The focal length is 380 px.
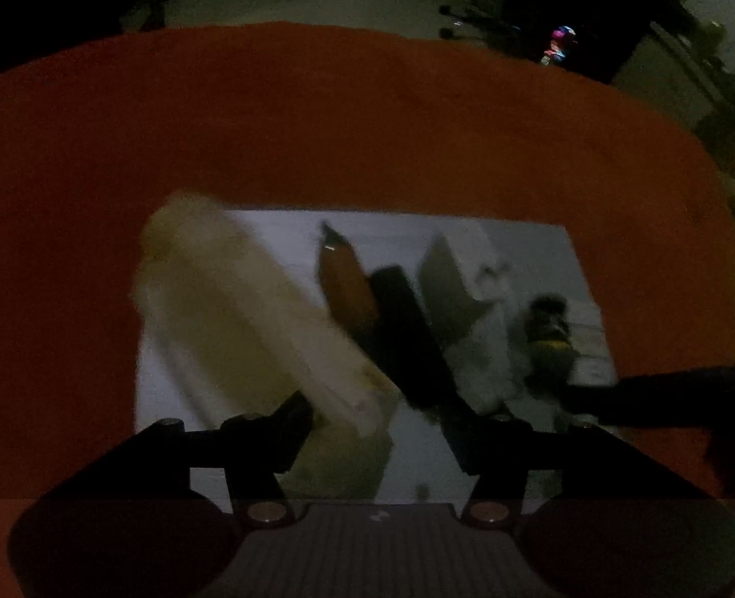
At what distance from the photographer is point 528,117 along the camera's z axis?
431 mm

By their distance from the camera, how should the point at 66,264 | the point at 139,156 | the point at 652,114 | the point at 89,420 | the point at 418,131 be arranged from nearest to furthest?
1. the point at 89,420
2. the point at 66,264
3. the point at 139,156
4. the point at 418,131
5. the point at 652,114

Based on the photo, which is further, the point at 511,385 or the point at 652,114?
the point at 652,114

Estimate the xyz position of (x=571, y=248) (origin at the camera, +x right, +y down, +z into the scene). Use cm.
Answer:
(18.5, -4.7, 30.7)

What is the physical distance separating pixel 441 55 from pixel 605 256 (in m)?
0.364

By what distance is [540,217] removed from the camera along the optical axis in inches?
13.84

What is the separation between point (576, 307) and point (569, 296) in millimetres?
14

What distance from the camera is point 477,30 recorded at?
1.536 meters

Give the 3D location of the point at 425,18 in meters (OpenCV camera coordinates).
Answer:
(0.307, -1.506, 1.609)

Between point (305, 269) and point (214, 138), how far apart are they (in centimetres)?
19.5

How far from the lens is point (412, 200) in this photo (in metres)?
0.331

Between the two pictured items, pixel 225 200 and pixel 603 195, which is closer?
pixel 225 200

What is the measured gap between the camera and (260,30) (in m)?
0.436

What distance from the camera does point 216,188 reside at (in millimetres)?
305

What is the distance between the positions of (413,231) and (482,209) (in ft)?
0.334

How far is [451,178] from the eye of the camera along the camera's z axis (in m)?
0.352

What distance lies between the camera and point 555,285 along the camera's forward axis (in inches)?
11.17

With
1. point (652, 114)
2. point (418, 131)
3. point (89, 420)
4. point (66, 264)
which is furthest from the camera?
point (652, 114)

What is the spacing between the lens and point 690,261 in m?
0.384

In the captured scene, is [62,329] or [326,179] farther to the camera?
[326,179]

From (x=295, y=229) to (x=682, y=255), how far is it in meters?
0.498

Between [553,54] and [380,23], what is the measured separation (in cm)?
91.4

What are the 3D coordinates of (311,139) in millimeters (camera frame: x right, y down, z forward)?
(-55, -156, 346)
